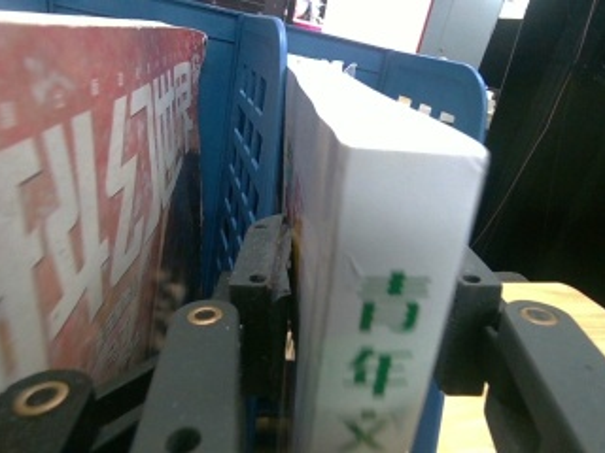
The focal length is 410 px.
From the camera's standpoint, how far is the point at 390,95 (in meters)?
0.221

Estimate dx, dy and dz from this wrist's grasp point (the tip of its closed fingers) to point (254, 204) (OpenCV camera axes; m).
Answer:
(-0.028, -0.016, 0.041)

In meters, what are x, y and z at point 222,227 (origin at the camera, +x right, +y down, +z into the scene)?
(-0.042, 0.001, 0.215)

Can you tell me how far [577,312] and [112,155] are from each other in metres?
0.671

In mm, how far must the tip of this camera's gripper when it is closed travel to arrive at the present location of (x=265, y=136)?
52

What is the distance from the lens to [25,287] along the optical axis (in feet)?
0.183

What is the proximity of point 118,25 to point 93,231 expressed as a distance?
1.59 inches

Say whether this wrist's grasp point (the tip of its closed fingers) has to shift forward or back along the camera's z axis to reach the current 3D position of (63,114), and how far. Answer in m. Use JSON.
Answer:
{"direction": "back", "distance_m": 0.053}

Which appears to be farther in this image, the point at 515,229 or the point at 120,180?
the point at 515,229

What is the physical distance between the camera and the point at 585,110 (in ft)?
4.472

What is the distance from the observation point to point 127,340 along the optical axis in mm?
105

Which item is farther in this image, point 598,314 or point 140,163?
point 598,314

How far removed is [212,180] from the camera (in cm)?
22.3

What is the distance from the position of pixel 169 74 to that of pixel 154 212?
0.169 ft

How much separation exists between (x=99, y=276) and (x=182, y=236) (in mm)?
94

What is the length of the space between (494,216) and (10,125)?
1.636 metres

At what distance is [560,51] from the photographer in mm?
1310

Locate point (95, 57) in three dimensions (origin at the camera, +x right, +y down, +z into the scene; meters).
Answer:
(-0.035, -0.029, 0.070)

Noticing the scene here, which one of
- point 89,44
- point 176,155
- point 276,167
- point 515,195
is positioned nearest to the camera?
point 89,44

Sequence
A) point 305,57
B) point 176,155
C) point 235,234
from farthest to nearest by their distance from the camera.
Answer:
point 305,57, point 235,234, point 176,155

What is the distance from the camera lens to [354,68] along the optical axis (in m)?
0.221

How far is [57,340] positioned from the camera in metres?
0.063

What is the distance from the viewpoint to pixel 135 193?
10.1 cm

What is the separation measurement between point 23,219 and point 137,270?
5.8 cm

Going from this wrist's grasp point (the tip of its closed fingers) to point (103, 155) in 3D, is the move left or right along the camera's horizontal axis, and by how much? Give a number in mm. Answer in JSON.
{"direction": "left", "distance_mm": 48}

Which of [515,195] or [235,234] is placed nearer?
[235,234]

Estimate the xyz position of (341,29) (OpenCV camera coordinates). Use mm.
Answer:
(164, -836, 1730)
